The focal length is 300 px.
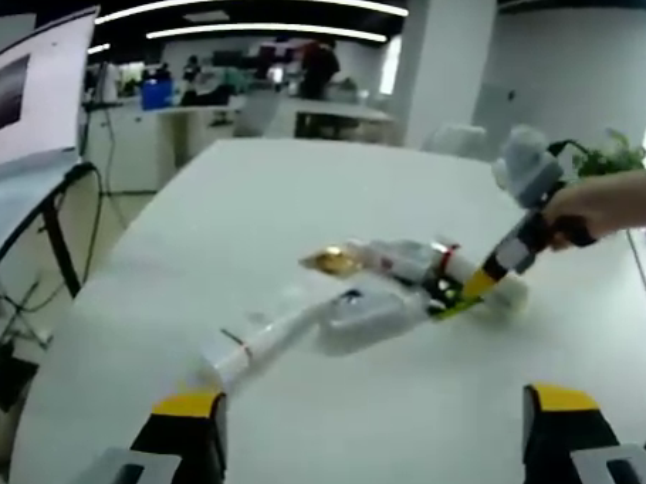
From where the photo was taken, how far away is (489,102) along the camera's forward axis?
10.246 ft

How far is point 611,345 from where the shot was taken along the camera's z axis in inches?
10.17

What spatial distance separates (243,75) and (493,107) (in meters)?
3.912

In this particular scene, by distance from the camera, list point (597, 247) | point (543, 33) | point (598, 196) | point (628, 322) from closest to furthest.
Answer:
point (598, 196)
point (628, 322)
point (597, 247)
point (543, 33)

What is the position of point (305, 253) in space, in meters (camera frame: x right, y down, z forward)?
(-0.024, 0.016, 0.426)

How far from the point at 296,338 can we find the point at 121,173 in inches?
107.41

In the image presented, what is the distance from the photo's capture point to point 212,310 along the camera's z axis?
1.026 ft

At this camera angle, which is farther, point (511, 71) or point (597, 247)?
point (511, 71)

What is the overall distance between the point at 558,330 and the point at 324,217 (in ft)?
1.346

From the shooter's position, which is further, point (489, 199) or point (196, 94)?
point (196, 94)

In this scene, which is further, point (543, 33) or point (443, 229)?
point (543, 33)

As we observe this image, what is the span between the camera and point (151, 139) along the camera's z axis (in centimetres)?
213.3

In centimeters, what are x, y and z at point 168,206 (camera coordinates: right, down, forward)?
(-30.5, -7.0, 53.5)

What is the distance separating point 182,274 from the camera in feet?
1.184

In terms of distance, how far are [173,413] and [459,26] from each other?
330.2 centimetres

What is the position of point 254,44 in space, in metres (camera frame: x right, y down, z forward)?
(-1.436, -3.667, 4.732)

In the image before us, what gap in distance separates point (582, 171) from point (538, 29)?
291.6 cm

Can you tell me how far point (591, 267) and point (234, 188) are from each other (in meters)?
0.783

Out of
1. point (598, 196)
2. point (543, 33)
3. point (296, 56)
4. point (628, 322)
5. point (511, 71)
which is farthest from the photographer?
point (296, 56)

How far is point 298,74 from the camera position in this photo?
4.163 m

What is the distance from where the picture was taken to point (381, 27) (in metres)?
4.577

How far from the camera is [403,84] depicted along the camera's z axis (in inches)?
106.40

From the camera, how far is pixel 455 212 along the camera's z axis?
603 millimetres
